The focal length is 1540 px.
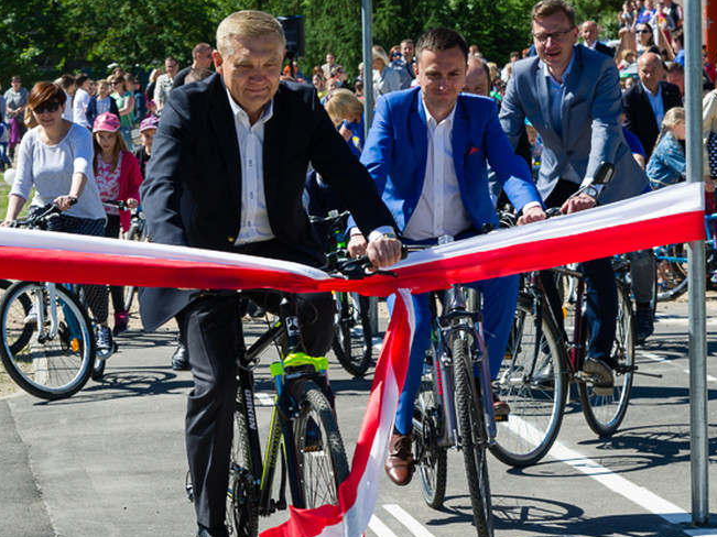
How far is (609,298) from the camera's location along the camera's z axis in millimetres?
8007

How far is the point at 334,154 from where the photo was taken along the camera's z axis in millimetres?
5529

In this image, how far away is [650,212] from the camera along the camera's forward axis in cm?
563

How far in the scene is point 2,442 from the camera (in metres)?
8.49

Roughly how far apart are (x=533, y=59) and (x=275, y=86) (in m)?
3.23

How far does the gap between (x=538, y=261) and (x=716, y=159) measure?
27.1 ft

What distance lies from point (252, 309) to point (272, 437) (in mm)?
5083

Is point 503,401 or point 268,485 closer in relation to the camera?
point 268,485

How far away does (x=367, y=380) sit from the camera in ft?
34.1

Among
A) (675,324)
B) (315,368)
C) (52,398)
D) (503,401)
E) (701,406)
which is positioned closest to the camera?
(315,368)

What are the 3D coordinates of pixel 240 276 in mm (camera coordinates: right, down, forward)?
(-388, 27, 5070)

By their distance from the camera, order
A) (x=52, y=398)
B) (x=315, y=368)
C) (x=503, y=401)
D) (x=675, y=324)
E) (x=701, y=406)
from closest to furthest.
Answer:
1. (x=315, y=368)
2. (x=701, y=406)
3. (x=503, y=401)
4. (x=52, y=398)
5. (x=675, y=324)

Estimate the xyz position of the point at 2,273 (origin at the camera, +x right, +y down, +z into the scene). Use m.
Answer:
(-1.10, 0.02, 4.79)

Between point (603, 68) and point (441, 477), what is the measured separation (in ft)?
8.74

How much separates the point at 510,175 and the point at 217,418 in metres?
2.18

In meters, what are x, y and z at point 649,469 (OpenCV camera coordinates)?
(1.40, 0.97, 7.38)

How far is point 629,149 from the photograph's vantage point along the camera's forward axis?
8.97 metres

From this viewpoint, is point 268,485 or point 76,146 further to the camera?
point 76,146

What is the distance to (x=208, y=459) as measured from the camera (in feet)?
17.3

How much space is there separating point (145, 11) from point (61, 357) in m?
37.2

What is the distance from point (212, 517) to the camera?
533 cm

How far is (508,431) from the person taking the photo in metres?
7.46

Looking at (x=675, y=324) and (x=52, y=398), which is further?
(x=675, y=324)
